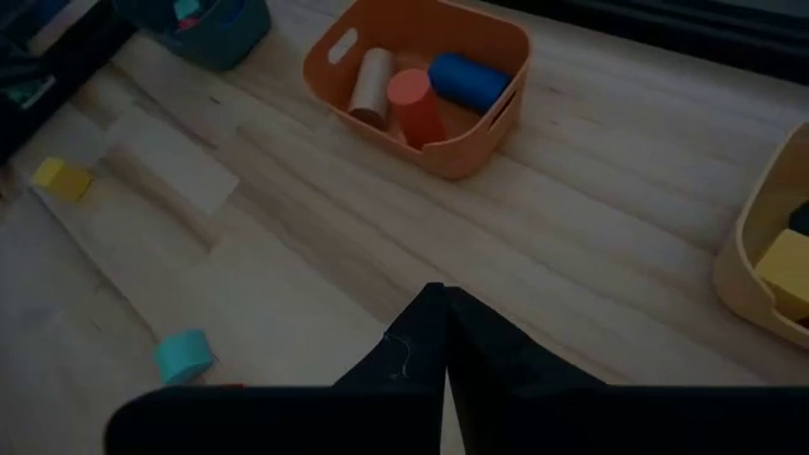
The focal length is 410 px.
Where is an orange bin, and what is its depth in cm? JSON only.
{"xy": [422, 29], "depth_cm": 32.1}
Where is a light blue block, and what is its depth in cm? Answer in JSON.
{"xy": [183, 355], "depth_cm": 28.3}
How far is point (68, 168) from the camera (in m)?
0.392
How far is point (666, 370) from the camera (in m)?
0.219
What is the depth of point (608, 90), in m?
0.295
